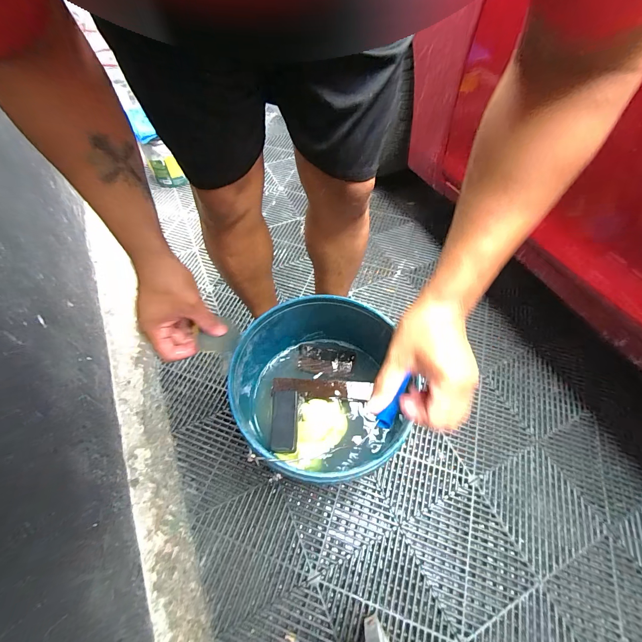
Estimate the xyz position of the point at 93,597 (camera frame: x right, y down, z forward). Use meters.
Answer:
(-0.354, 0.432, 0.485)

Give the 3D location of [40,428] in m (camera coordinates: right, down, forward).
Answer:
(-0.462, 0.176, 0.512)

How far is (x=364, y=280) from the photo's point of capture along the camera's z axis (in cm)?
102.1

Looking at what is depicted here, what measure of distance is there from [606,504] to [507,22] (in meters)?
1.03

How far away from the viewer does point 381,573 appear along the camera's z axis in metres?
0.63

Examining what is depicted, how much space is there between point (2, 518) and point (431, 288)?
0.59m

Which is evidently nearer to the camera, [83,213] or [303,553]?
[303,553]

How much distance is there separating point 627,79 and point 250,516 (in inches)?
32.98

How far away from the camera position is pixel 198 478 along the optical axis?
2.331 feet

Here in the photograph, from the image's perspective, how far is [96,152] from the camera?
320 millimetres

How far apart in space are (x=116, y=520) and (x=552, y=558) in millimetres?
888

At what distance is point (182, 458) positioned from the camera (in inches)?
28.80

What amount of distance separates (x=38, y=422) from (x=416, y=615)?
76.3 centimetres

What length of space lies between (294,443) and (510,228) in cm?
46.3

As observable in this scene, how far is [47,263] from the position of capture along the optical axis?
755 millimetres

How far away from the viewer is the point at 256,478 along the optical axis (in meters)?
0.71

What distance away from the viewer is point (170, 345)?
0.39m

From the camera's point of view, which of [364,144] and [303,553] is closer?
[364,144]

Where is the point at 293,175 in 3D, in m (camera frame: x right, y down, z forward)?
(-0.111, -0.585, 1.247)

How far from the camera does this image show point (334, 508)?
685 millimetres

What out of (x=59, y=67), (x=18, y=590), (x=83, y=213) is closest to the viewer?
(x=59, y=67)

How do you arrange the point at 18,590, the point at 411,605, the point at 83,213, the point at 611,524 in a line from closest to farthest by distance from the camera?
the point at 18,590
the point at 411,605
the point at 611,524
the point at 83,213

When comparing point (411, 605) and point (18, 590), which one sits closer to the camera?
point (18, 590)
